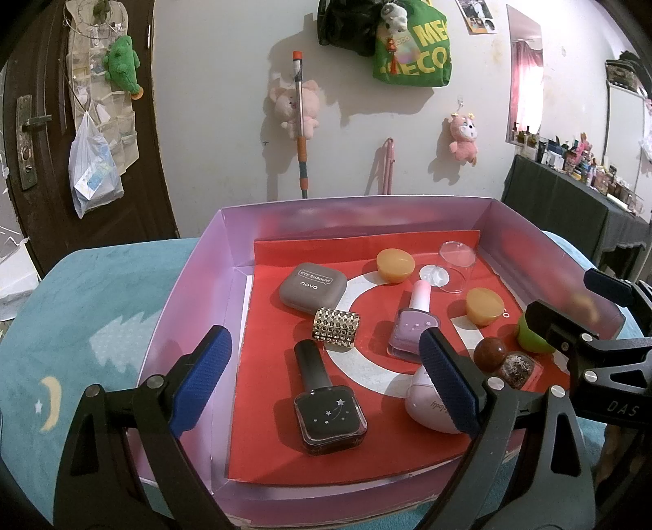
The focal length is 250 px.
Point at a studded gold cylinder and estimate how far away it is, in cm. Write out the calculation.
Pixel: (333, 326)
Endpoints: (313, 321), (356, 331)
Size in pixels = √((356 − 313)² + (331 − 321)²) = 44 px
Actual size ≈ 3.0 cm
Distance = focal length × actual size / size in pixels = 250 × 3.0 / 44 = 17.0 cm
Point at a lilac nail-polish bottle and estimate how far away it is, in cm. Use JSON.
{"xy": [413, 319], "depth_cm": 16.9}
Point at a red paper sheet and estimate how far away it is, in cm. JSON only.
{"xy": [268, 453], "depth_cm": 10.8}
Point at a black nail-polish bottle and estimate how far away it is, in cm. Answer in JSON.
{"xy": [329, 413], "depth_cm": 11.2}
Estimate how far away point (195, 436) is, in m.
0.094
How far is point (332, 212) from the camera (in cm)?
23.4
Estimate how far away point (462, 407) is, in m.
0.064
